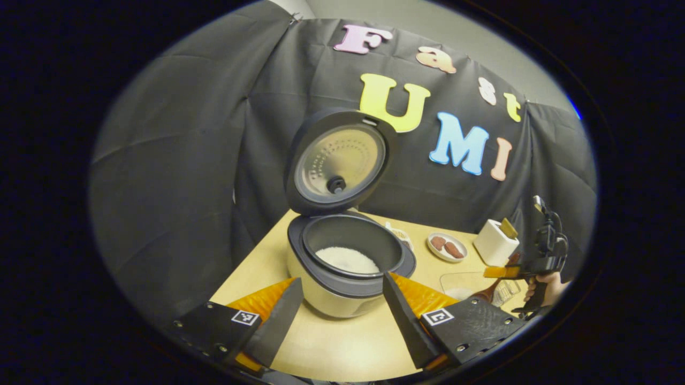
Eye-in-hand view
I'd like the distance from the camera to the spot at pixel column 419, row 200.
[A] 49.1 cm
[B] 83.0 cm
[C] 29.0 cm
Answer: B
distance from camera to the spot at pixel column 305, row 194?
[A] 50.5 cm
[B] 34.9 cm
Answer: B
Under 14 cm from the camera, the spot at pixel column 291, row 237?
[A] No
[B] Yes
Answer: A
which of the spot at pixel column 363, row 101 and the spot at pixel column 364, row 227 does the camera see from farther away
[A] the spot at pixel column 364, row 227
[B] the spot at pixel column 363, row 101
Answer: B
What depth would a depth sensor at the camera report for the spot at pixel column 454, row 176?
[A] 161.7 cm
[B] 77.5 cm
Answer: B
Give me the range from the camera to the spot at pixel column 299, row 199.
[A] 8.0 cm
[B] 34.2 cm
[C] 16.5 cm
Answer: B
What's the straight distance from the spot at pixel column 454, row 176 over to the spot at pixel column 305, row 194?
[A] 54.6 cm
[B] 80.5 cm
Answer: B
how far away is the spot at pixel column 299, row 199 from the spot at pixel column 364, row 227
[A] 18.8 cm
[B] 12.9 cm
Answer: A
